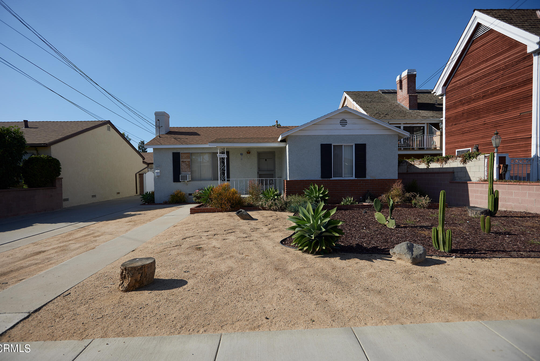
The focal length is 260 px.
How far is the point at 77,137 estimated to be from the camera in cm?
1473

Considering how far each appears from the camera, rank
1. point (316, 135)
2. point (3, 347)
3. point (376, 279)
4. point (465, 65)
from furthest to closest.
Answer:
1. point (465, 65)
2. point (316, 135)
3. point (376, 279)
4. point (3, 347)

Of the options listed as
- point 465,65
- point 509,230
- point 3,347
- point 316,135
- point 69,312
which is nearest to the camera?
point 3,347

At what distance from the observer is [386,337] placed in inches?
102

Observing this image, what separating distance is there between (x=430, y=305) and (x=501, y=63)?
45.1 ft

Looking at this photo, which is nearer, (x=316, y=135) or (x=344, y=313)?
(x=344, y=313)

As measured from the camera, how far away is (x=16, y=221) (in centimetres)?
934

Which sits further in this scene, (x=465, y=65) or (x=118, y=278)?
(x=465, y=65)

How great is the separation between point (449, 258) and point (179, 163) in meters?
12.2

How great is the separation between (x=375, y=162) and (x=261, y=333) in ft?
31.7

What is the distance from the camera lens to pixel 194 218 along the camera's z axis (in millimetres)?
8873

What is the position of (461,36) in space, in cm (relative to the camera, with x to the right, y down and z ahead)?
(1007, -753, 1361)

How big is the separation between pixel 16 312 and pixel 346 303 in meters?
4.10

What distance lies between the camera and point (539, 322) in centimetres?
278

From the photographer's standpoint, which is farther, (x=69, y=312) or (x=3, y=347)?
(x=69, y=312)

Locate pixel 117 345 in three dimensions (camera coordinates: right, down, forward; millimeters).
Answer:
(-1523, 1650, 2559)

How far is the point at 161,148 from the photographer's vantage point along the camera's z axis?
13.4 metres

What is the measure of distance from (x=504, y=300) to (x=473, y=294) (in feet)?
1.00

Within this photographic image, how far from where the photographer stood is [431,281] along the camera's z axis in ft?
12.3

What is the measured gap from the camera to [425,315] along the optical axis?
117 inches

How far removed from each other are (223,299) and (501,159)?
483 inches

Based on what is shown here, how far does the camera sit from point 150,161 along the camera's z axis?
27.8 metres

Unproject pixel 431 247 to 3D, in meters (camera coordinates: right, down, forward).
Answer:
(3.21, 1.33, 5.13)
